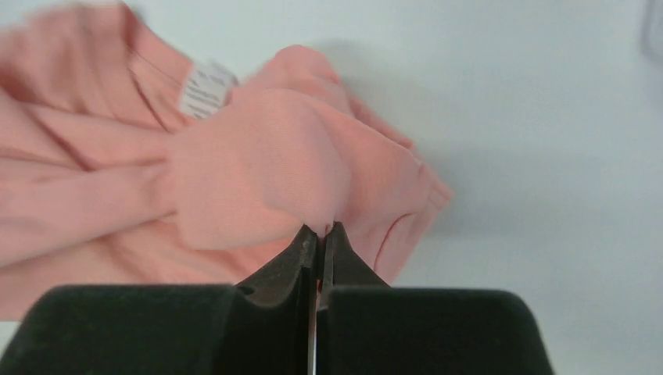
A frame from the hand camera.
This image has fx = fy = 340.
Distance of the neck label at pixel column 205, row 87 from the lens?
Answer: Around 8.5 inches.
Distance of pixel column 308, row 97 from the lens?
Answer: Around 6.1 inches.
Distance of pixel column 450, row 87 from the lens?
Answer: Around 9.0 inches.
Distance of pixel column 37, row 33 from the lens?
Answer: Around 7.9 inches.
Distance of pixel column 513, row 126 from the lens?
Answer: Around 9.2 inches.
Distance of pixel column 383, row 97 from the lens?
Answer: Around 8.9 inches.
